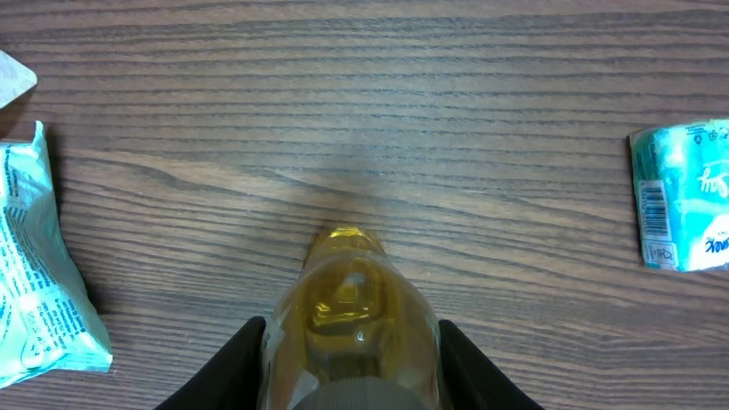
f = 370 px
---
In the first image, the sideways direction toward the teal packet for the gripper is right.
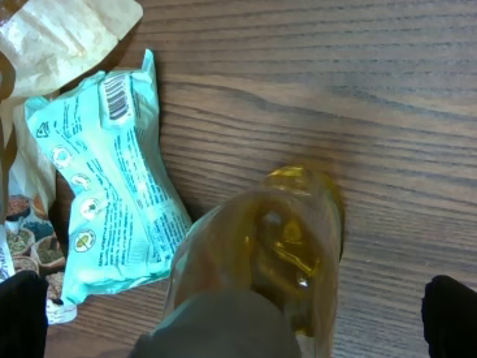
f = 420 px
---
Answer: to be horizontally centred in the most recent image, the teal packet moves right.
